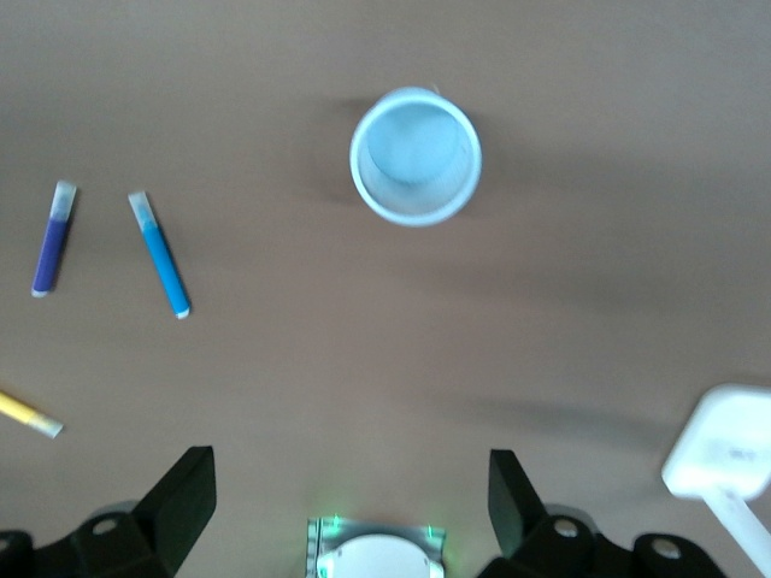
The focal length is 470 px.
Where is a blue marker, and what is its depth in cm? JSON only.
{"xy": [157, 246], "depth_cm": 45.4}
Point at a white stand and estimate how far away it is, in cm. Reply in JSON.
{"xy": [718, 464], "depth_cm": 55.4}
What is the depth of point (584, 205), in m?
0.433
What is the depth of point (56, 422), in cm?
57.7
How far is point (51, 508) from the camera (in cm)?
65.6
